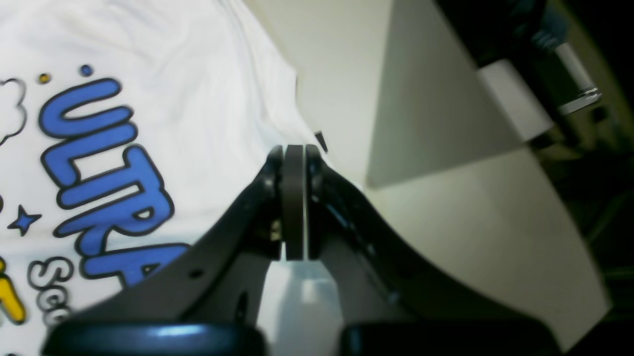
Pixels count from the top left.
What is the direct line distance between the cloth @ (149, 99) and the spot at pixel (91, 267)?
0.137 m

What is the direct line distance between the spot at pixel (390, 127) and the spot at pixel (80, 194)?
0.259 m

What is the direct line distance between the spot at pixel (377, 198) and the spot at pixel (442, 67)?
0.160 m

